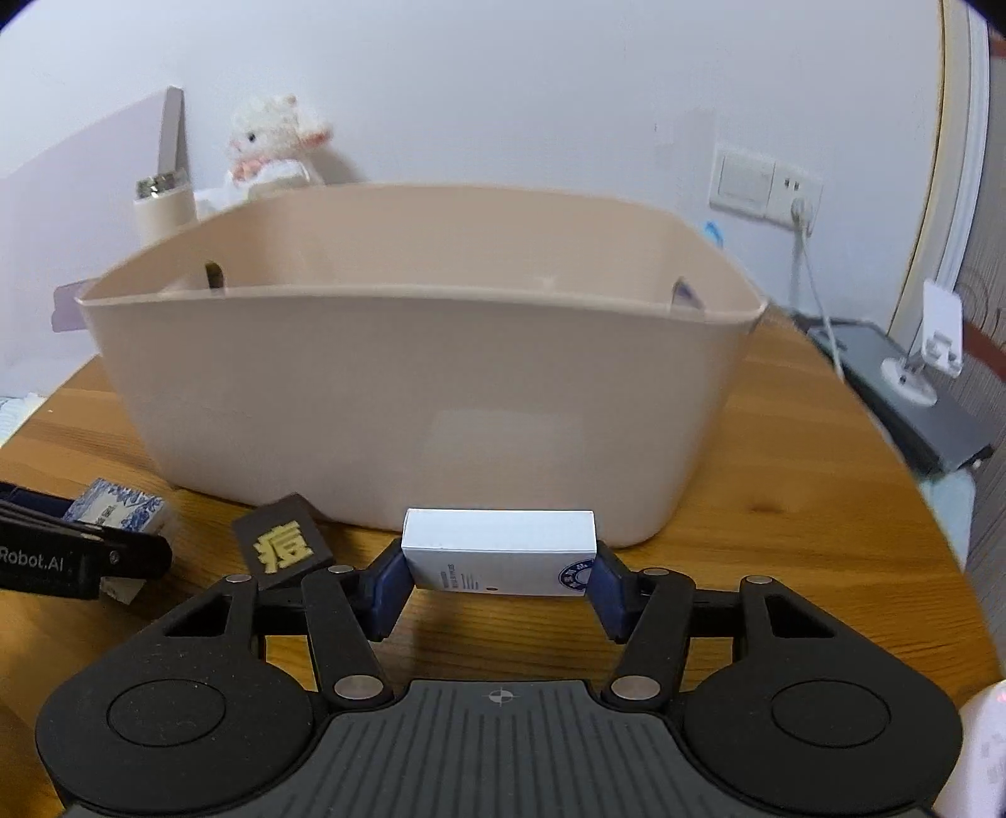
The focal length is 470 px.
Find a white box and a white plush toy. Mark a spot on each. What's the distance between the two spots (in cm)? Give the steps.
White box: pixel (500, 550), depth ~ 11.8 cm
White plush toy: pixel (270, 138), depth ~ 41.8 cm
Gap across the image ~ 47.3 cm
Depth gap = 41.8 - 11.8 = 30.0 cm
Distance = sqrt(gap across the image**2 + depth gap**2) = sqrt(47.3**2 + 30.0**2) = 56.0 cm
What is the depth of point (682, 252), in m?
0.23
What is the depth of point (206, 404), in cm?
15.1
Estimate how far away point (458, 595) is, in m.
0.18
